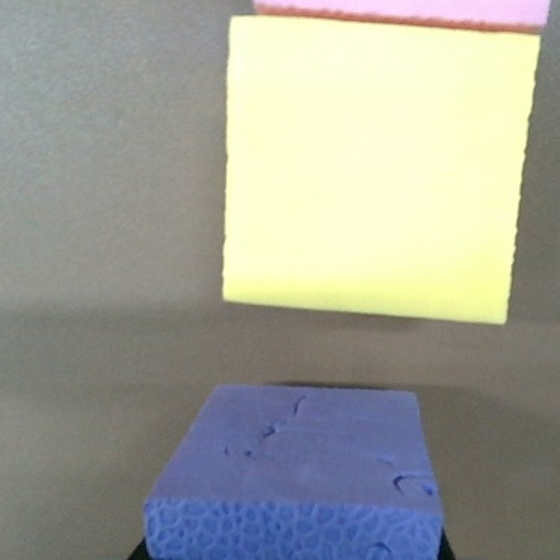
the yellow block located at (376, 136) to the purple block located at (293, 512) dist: 0.08 metres.
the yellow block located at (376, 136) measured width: 0.06 metres.
